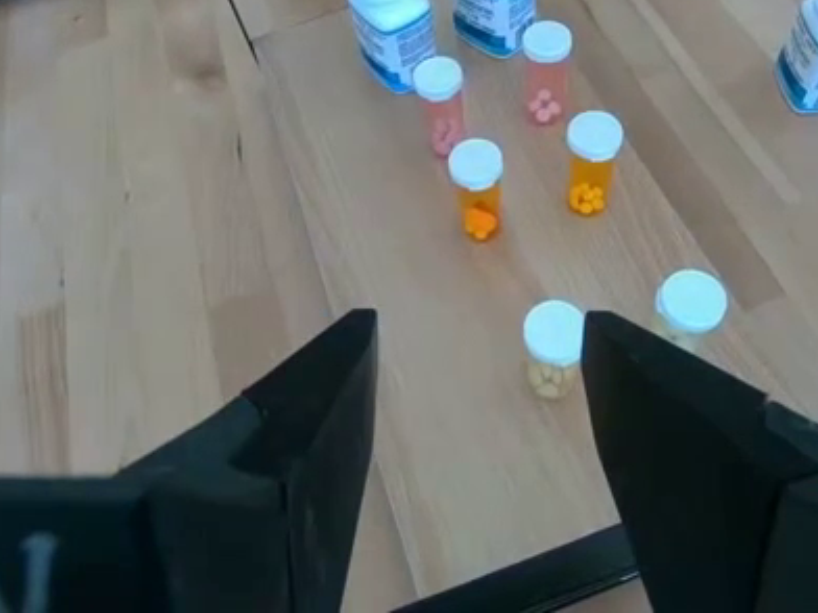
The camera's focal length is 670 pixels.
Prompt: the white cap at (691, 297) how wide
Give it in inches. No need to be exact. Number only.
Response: 1

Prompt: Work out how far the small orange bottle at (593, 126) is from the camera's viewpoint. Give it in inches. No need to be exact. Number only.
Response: 13

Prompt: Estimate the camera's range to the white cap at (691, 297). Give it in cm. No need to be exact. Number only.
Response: 28

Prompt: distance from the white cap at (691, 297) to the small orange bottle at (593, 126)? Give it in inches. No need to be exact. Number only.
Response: 4

